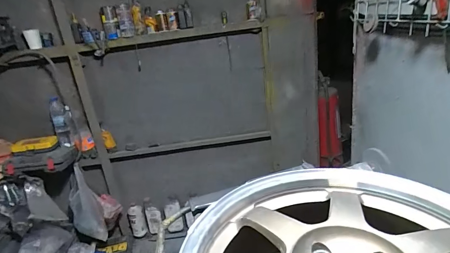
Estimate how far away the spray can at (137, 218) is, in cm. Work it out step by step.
Opposite edges: (133, 204), (141, 237)
Physical size ≈ 20.2 cm
Apparent size = √((141 - 133)² + (237 - 204)²) = 34 px
Focal length ≈ 300 px
Distance from the camera = focal length × physical size / apparent size = 300 × 20.2 / 34 = 178.2 cm
